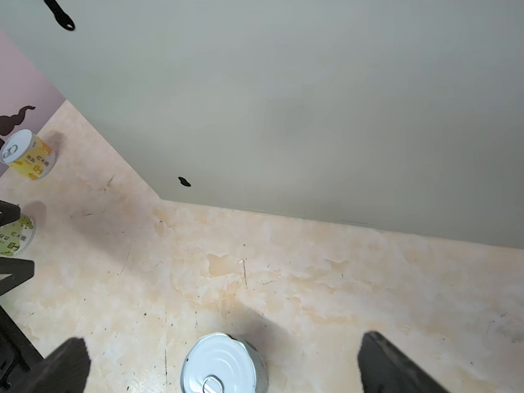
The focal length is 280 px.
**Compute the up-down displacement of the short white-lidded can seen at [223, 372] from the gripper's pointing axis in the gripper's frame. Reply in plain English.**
Around 17.6 cm down, I think.

